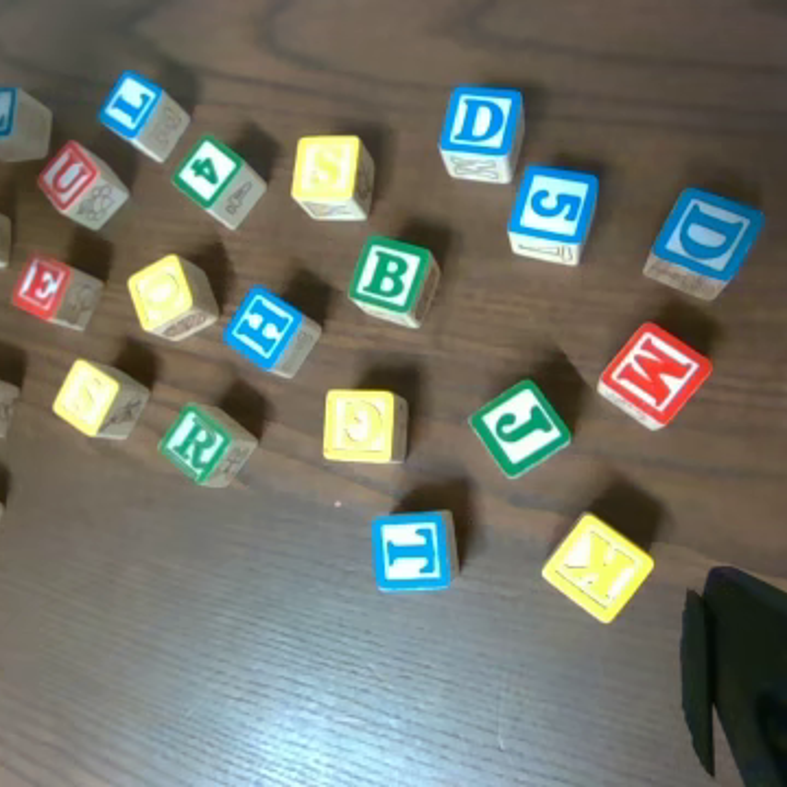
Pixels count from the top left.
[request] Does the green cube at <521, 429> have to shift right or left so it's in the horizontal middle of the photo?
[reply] left
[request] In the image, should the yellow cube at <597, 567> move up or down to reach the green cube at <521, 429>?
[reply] up
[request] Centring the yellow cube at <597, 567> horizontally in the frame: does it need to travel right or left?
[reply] left
